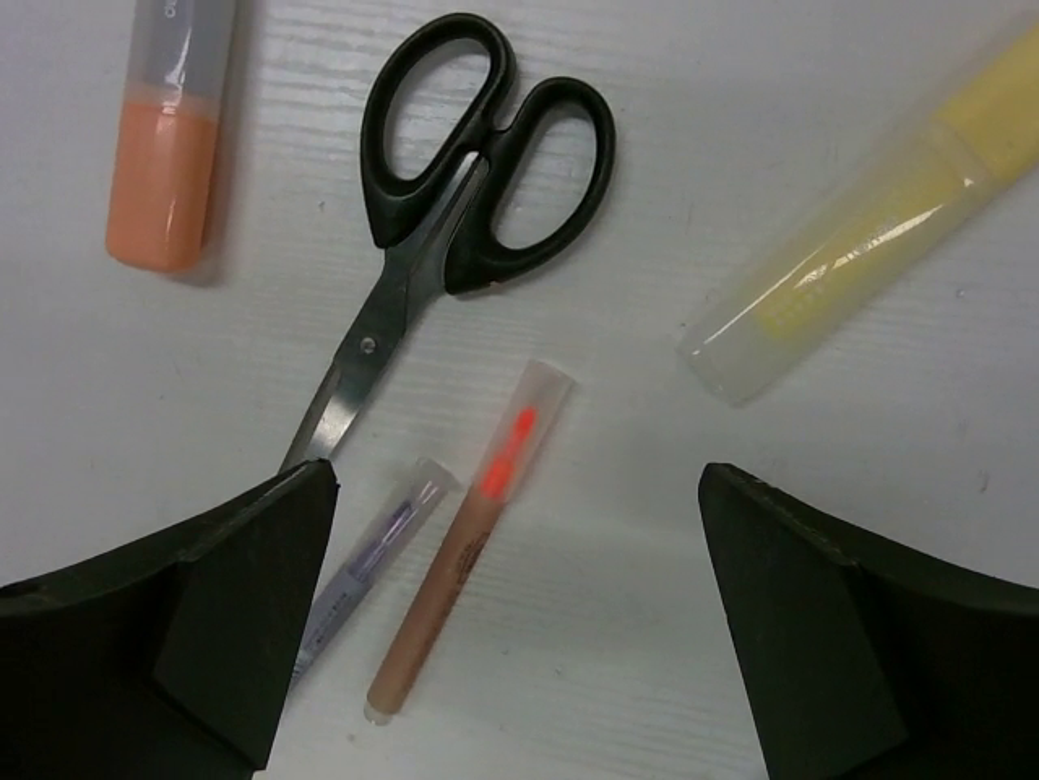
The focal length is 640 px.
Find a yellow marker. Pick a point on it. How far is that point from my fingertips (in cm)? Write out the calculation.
Where the fingertips would meet: pixel (514, 477), depth: about 14.9 cm
Yellow marker: pixel (976, 147), depth: about 14.1 cm
Ahead = object depth - fingertip depth = 14.1 - 14.9 = -0.8 cm
Right of the fingertips: about 10.3 cm
Down from the fingertips: about -7.4 cm
Straight-line distance = sqrt(ahead^2 + right^2 + down^2) = sqrt((-0.8)^2 + 10.3^2 + (-7.4)^2) = 12.7 cm
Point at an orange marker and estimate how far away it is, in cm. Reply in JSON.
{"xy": [543, 389], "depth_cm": 17.5}
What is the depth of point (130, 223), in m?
0.16
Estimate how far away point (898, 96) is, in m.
0.15
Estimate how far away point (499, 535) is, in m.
0.18
